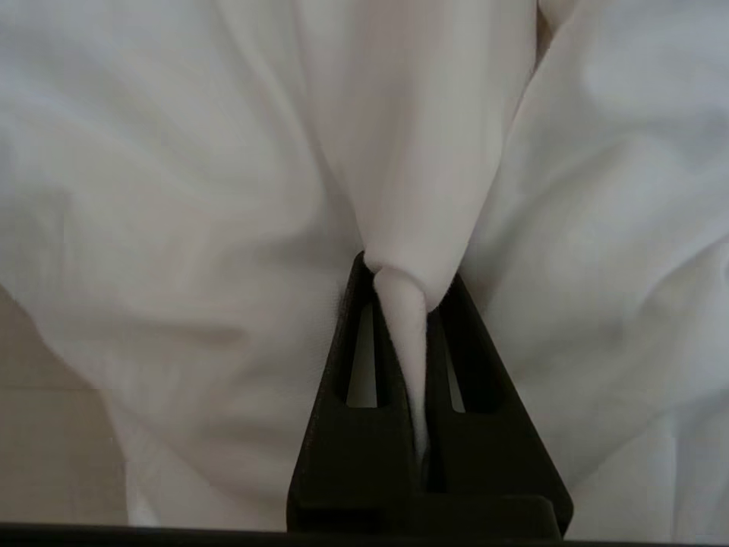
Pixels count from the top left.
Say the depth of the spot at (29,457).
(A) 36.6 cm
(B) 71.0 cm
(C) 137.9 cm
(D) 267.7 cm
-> B
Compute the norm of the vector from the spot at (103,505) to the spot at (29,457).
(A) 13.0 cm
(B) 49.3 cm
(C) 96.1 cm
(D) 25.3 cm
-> A
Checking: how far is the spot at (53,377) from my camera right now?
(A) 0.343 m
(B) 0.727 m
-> B
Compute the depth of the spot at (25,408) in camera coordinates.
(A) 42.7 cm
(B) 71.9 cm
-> B
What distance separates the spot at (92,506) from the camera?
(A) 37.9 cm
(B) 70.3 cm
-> B
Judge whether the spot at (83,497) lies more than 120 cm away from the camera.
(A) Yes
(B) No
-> B
